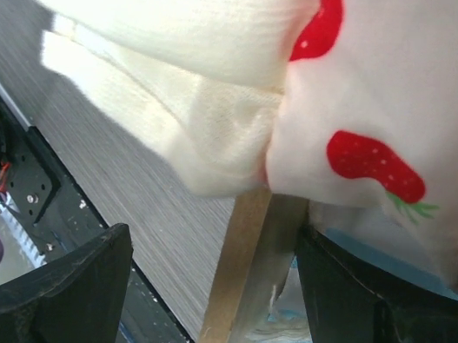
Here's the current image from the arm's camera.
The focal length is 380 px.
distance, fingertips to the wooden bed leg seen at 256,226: 0.035 metres
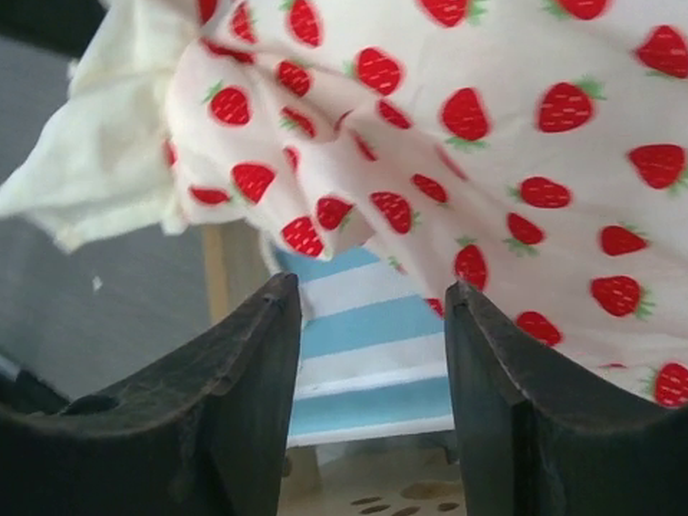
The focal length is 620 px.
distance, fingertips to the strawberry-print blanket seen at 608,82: 0.086 metres
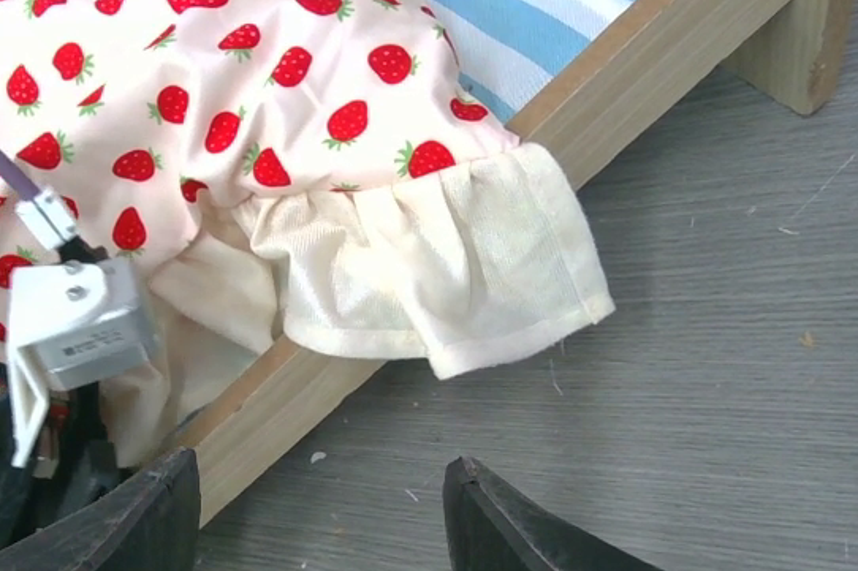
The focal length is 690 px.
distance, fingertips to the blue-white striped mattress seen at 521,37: 0.229 metres
